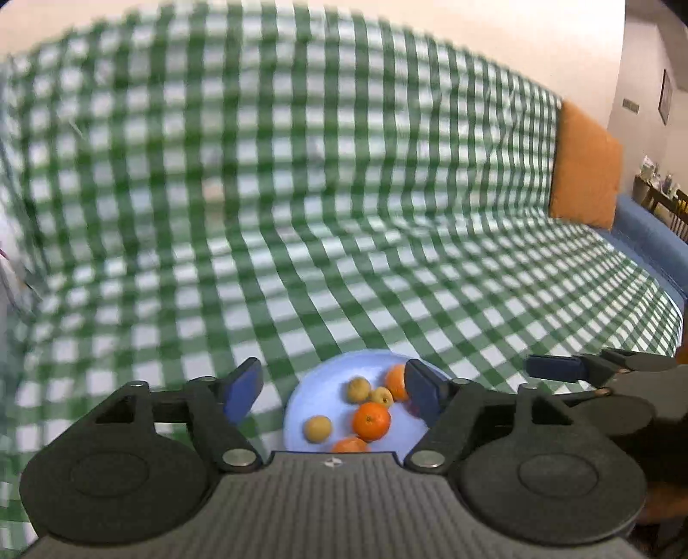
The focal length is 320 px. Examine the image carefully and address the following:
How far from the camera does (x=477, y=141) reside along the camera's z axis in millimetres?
672

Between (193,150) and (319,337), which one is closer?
(319,337)

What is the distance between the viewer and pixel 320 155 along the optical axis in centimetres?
54.6

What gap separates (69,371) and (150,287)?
0.179 meters

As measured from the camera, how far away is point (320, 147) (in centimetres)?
53.9

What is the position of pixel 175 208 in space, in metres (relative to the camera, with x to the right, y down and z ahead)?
(-0.263, -0.129, 0.471)

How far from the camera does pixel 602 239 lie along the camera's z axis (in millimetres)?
862

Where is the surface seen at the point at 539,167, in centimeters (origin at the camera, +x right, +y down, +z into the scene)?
(64.6, -38.0, 81.8)

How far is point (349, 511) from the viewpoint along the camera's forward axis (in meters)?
0.046

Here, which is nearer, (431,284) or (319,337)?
(319,337)

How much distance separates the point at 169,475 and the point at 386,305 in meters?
0.421

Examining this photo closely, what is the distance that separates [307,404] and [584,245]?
0.969m

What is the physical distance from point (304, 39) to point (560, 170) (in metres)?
0.916

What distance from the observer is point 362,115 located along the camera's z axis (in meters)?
0.542

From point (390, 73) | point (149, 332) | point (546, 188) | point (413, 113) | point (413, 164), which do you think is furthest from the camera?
point (546, 188)

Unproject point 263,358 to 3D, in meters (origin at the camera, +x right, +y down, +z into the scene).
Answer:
(-0.084, 0.083, 0.361)

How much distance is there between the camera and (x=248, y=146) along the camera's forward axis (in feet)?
1.578

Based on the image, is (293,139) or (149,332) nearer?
(149,332)

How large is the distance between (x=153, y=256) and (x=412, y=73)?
23.77 inches

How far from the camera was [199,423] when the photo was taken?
2.80 inches

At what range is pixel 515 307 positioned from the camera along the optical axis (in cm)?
48.7

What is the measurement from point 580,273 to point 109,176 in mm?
1013

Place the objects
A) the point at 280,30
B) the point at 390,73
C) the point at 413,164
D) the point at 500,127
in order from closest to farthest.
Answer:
the point at 280,30 → the point at 390,73 → the point at 413,164 → the point at 500,127
